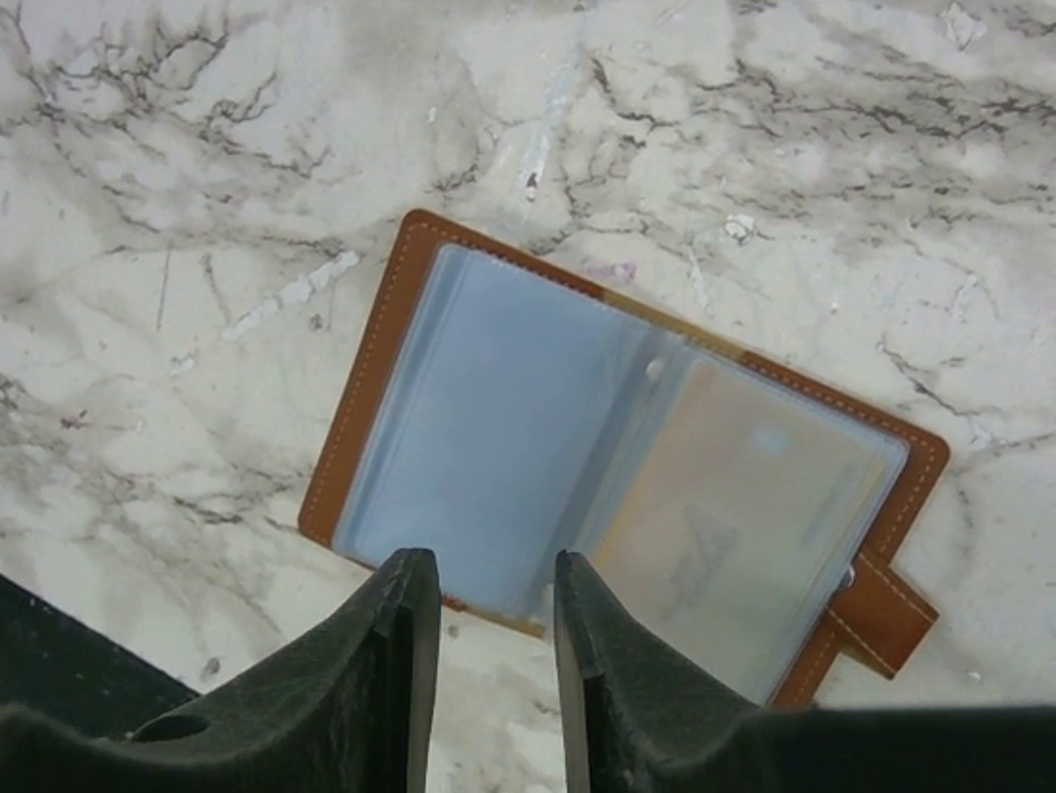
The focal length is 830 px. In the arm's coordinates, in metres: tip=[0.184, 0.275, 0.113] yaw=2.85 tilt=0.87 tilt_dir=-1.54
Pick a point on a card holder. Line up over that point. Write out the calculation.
Card holder: at (554, 425)
Where the gripper would land: (617, 511)
Offset right in the image ≈ -0.016 m
Offset up in the image ≈ 0.025 m
Image right, in the arm's axes = (cos(yaw), sin(yaw)) = (cos(2.85), sin(2.85)) = (-0.958, 0.287)
Image up, in the arm's axes = (-sin(yaw), cos(yaw)) = (-0.287, -0.958)
Move = offset right × image right + offset up × image up = -0.016 × (-0.958, 0.287) + 0.025 × (-0.287, -0.958) = (0.008, -0.029) m
Goal = tip + move = (0.184, 0.275) + (0.008, -0.029) = (0.192, 0.246) m
Length of the move = √(0.008² + (-0.029)²) = 0.030 m
Lined up already (within 0.02 m)? 0.030 ≥ 0.02, so no
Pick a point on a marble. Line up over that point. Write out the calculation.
Marble: at (974, 199)
Where the gripper would land: (617, 511)
Offset right in the image ≈ 0.089 m
Offset up in the image ≈ 0.080 m
Image right, in the arm's axes = (cos(yaw), sin(yaw)) = (cos(2.85), sin(2.85)) = (-0.958, 0.287)
Image up, in the arm's axes = (-sin(yaw), cos(yaw)) = (-0.287, -0.958)
Move = offset right × image right + offset up × image up = 0.089 × (-0.958, 0.287) + 0.080 × (-0.287, -0.958) = (-0.108, -0.051) m
Goal = tip + move = (0.184, 0.275) + (-0.108, -0.051) = (0.076, 0.224) m
Length of the move = √((-0.108)² + (-0.051)²) = 0.119 m
Lined up already (within 0.02 m)? 0.119 ≥ 0.02, so no
